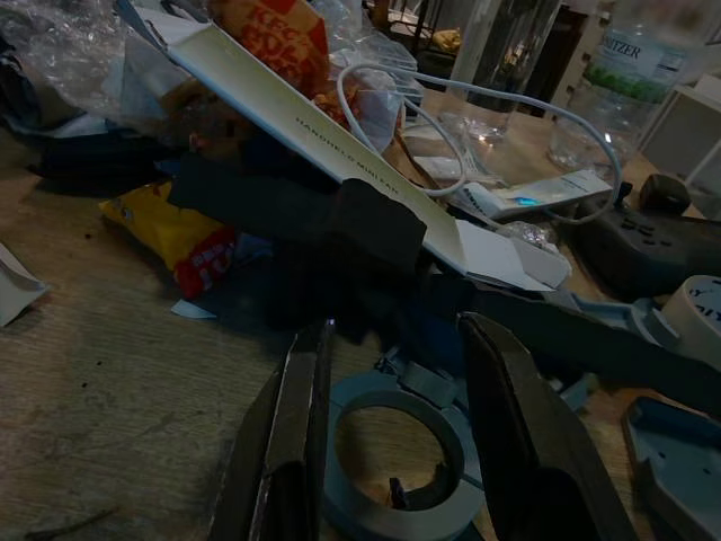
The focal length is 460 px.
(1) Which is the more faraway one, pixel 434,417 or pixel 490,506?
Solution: pixel 434,417
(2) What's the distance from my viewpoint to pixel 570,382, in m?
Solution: 0.187 m
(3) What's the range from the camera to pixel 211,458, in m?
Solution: 0.143 m
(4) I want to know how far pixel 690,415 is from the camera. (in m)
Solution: 0.191 m
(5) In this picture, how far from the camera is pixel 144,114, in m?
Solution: 0.210 m
